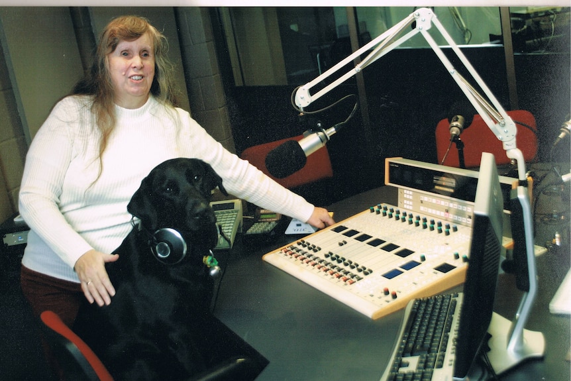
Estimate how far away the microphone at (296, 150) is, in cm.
151.5
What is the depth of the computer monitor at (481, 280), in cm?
78.4
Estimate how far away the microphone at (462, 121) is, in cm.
150.4
